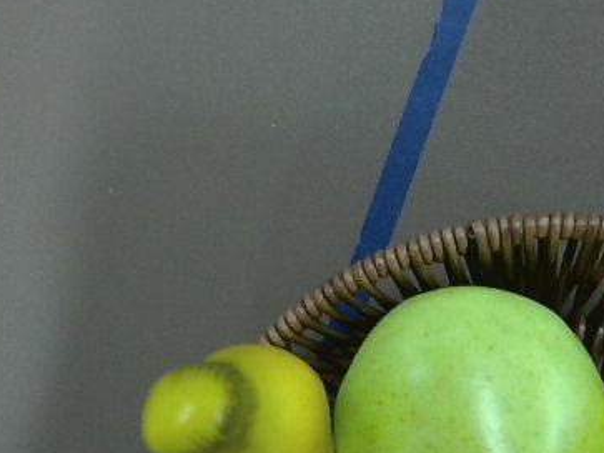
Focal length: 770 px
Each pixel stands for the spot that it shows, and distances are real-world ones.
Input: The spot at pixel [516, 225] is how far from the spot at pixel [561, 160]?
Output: My estimate is 4.9 centimeters.
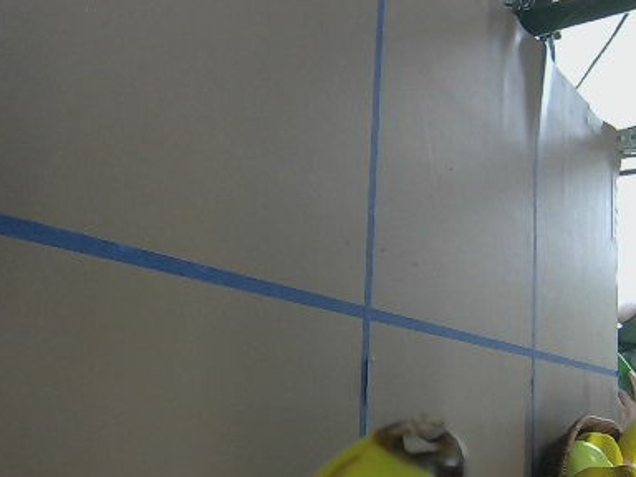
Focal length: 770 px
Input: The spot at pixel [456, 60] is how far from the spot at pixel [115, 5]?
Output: My estimate is 46.3 centimeters.
